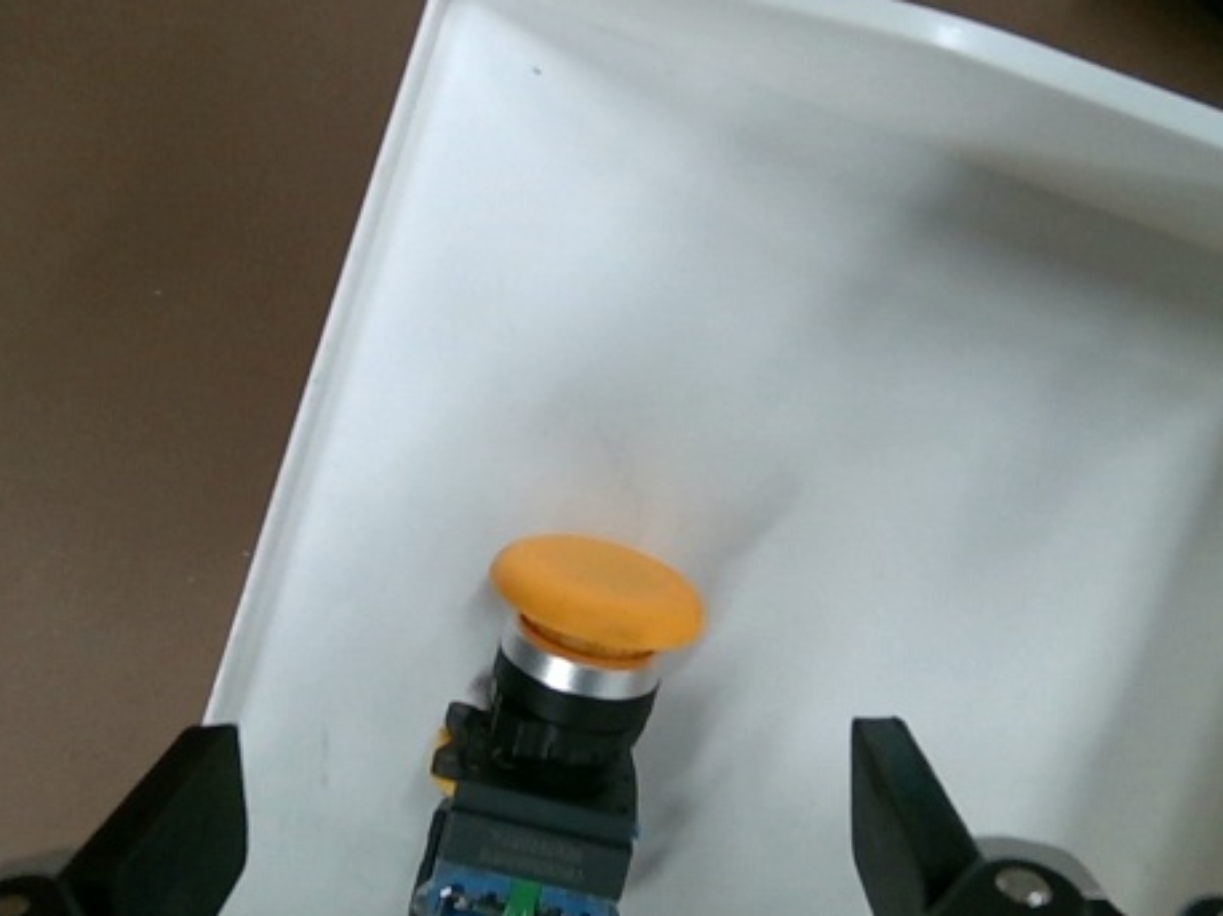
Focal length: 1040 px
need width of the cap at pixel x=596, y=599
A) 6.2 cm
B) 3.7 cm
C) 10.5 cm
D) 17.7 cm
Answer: B)
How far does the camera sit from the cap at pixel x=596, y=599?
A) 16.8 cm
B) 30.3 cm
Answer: A)
